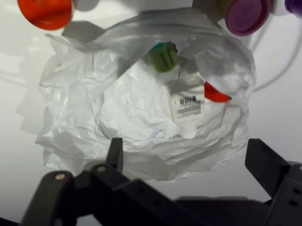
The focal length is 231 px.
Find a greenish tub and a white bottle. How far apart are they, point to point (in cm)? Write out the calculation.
Greenish tub: pixel (163, 59), depth ≈ 31.2 cm
White bottle: pixel (186, 106), depth ≈ 38.0 cm
Gap across the image ≈ 7.5 cm
Depth gap = 38.0 - 31.2 = 6.8 cm
Distance = sqrt(gap across the image^2 + depth gap^2) = sqrt(7.5^2 + 6.8^2) = 10.1 cm
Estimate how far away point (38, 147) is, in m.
0.462
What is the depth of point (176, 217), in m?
0.075
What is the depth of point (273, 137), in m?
0.523
